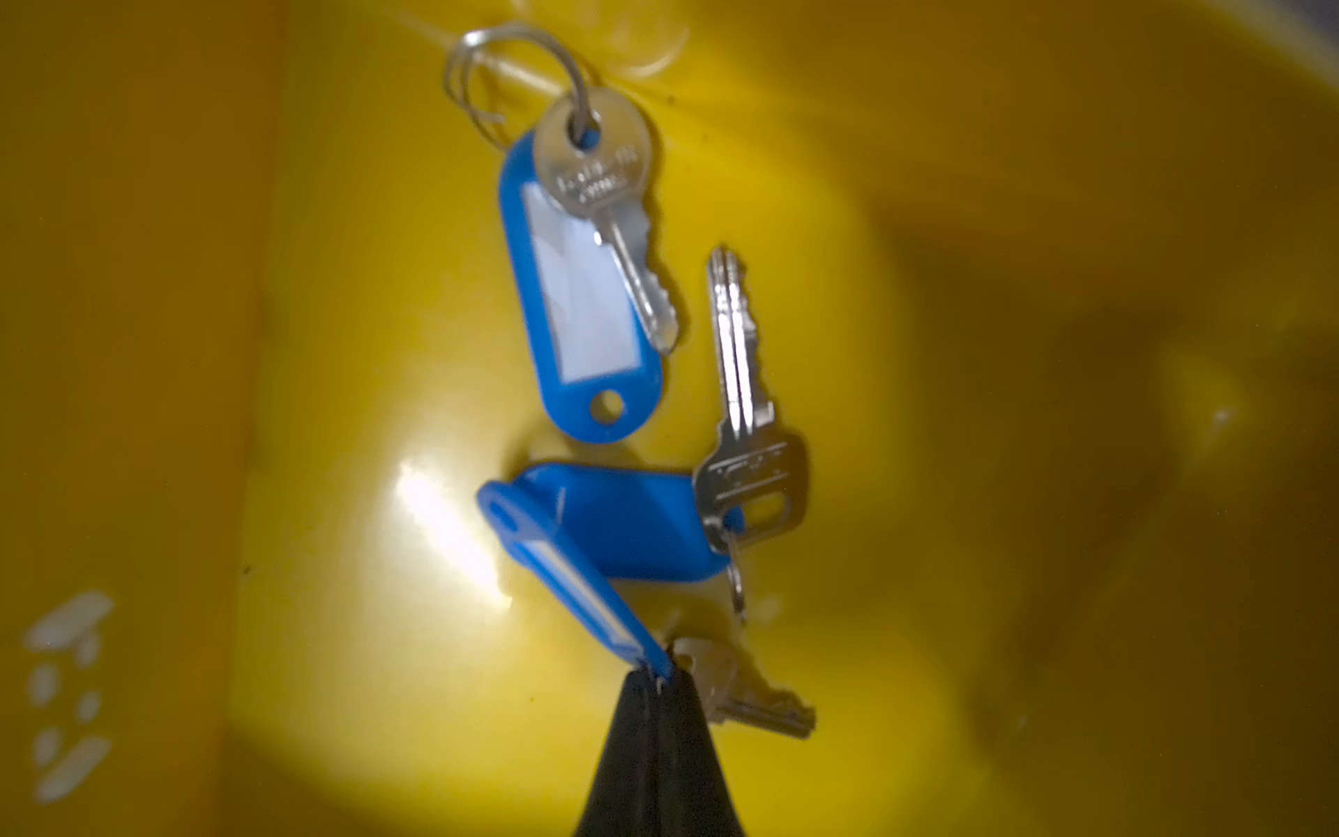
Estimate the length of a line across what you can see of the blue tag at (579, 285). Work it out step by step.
Physical size ≈ 1.7 cm
Opposite edges: (520, 300), (620, 275)
Apparent size = √((620 - 520)² + (300 - 275)²) = 103 px
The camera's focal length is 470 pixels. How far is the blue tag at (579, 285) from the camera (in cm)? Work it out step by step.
Depth = focal length · physical size / apparent size = 470 · 1.7 / 103 = 7.8 cm
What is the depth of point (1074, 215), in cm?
8.8
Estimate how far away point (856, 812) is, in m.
0.135
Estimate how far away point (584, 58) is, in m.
0.070
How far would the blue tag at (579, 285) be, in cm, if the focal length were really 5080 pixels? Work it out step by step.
Depth = focal length · physical size / apparent size = 5080 · 1.7 / 103 = 83.8 cm
